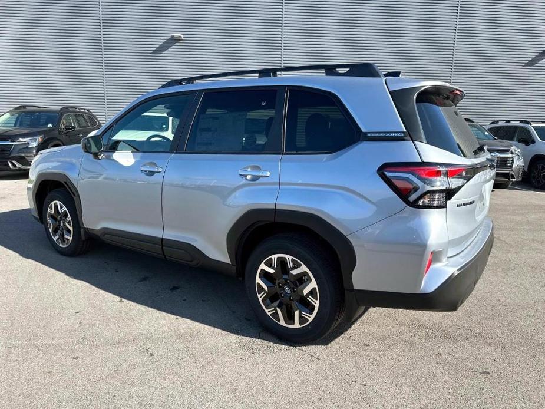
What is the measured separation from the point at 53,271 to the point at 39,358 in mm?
1674

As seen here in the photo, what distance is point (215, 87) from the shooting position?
3.38 meters

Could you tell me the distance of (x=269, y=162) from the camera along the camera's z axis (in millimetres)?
2873

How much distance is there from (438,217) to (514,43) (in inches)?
639

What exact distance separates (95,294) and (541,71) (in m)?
17.6

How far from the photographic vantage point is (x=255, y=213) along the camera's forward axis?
2.87 meters

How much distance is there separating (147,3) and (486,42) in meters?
12.5

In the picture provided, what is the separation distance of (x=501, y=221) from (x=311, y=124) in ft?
17.5

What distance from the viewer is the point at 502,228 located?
6.25m

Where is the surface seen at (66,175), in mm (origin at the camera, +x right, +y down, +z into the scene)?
(-2155, -305, 4262)

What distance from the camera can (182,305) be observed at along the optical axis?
350 cm

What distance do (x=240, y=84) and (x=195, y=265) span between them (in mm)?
1521

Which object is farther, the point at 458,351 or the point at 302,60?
the point at 302,60

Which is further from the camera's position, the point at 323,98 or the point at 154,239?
the point at 154,239

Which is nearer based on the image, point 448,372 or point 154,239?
point 448,372

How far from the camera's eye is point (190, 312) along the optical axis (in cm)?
339

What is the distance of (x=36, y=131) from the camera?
958cm

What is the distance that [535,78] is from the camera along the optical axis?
50.8 feet

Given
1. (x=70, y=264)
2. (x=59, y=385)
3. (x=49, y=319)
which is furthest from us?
(x=70, y=264)

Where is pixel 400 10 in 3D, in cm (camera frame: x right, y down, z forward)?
(462, -701, 1473)

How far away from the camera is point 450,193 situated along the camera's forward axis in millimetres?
2391

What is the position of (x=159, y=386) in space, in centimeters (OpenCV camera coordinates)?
(-68, 109, 244)

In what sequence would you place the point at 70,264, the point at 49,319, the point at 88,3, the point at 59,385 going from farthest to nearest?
the point at 88,3 > the point at 70,264 > the point at 49,319 > the point at 59,385
